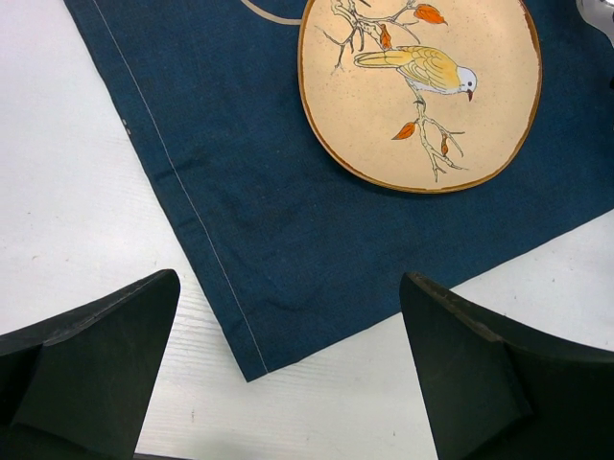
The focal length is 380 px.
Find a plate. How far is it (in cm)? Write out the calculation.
Location: (420, 91)
Edges: (301, 96), (538, 96)
Apparent size = 538 - 301 = 237 px
True size ≈ 19.0 cm
Distance from the camera = focal length · true size / apparent size = 380 · 19.0 / 237 = 30.5 cm
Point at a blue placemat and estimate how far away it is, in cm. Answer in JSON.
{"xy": [299, 248], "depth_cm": 29.7}
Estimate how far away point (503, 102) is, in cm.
30.5
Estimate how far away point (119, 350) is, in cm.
10.3
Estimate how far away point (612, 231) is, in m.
0.332
